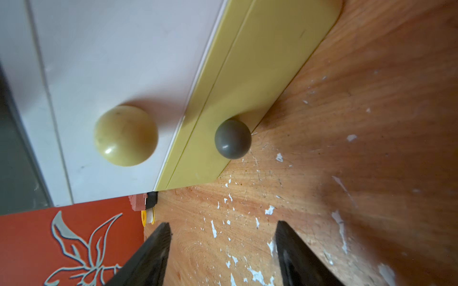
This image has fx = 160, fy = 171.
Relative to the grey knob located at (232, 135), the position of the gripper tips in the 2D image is lower.
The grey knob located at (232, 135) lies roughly 2 in from the fingertips.
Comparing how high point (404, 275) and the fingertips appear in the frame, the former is lower.
